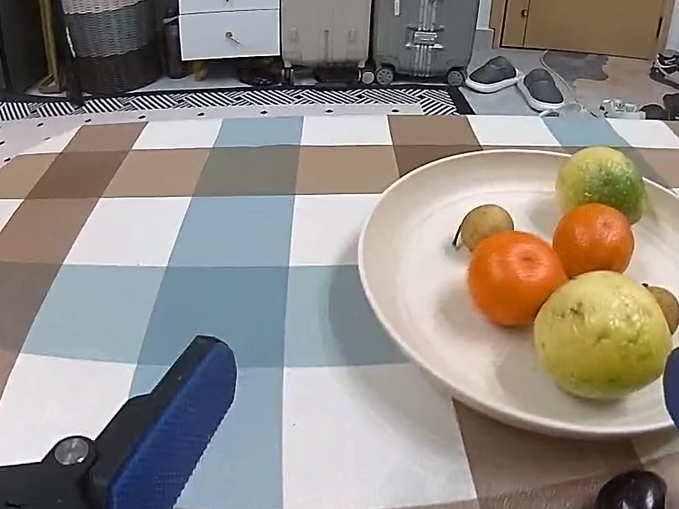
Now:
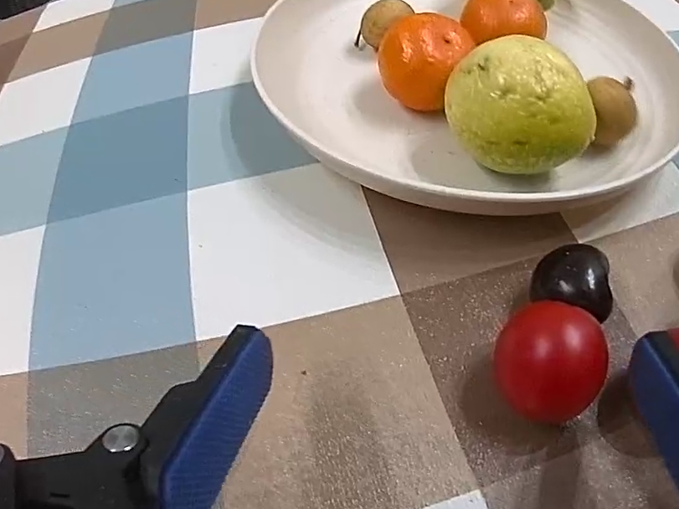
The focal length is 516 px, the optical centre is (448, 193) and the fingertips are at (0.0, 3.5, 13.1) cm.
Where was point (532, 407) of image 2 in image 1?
out of view
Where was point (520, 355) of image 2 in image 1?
out of view
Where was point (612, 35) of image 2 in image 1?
out of view
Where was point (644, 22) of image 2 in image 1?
out of view
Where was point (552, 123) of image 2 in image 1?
[640, 361]
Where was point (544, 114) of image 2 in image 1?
[634, 354]
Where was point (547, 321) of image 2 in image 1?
out of view
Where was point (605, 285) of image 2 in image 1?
[661, 507]
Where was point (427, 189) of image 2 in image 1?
[513, 414]
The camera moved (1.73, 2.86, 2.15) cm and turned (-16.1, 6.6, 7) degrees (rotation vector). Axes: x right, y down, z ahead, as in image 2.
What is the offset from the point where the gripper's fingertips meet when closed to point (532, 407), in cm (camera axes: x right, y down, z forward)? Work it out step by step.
In image 1: out of view, so can't triangulate
Estimated depth ≈ 13.1 cm
Right of the camera ≈ 2.3 cm
Down from the camera ≈ 5.9 cm
From the fingertips = (right, down, depth) − fingertips = (2.3, 5.9, 13.1) − (0.0, 3.5, 13.1) = (2.3, 2.4, 0.0) cm
Between the fingers? no
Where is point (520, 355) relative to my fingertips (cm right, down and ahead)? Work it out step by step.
In image 1: out of view, so can't triangulate
Estimated depth ≈ 13.4 cm
Right of the camera ≈ 1.9 cm
Down from the camera ≈ 4.4 cm
From the fingertips = (right, down, depth) − fingertips = (1.9, 4.4, 13.4) − (0.0, 3.5, 13.1) = (1.9, 0.9, 0.3) cm
Between the fingers? yes
